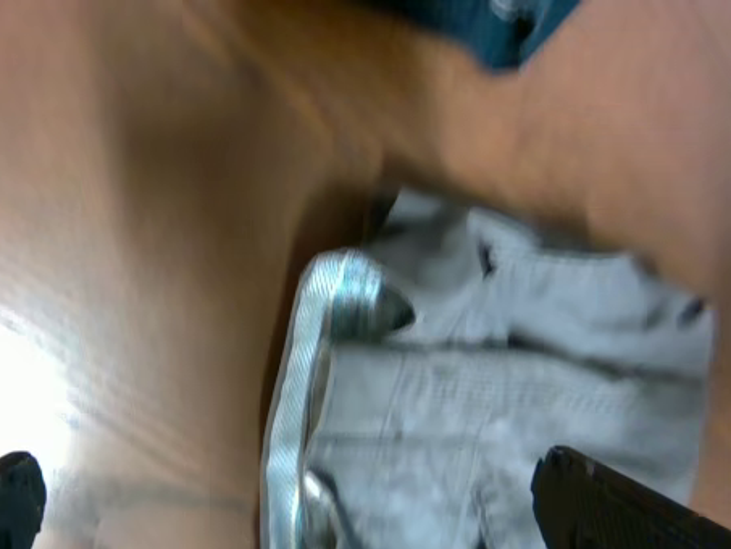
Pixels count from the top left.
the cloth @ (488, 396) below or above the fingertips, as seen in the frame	above
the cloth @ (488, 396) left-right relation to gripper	right
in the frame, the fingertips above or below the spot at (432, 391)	below
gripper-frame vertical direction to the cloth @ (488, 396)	down
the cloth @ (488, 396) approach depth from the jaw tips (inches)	6
